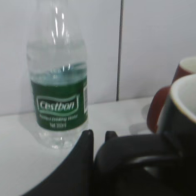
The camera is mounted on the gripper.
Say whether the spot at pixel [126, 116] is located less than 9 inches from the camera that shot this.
nope

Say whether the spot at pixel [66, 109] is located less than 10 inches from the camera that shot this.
yep

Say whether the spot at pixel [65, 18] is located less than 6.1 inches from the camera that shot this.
nope

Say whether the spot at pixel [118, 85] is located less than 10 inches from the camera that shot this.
nope

